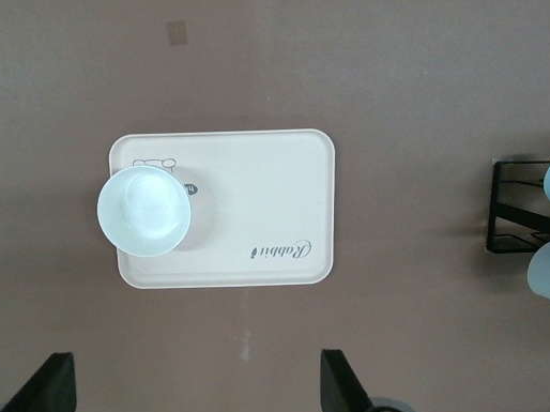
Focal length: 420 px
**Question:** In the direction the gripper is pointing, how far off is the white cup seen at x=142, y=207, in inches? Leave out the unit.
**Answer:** 16.0

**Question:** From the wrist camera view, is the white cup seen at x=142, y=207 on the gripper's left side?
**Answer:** Yes.

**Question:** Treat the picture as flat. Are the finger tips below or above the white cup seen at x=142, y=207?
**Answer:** Below.

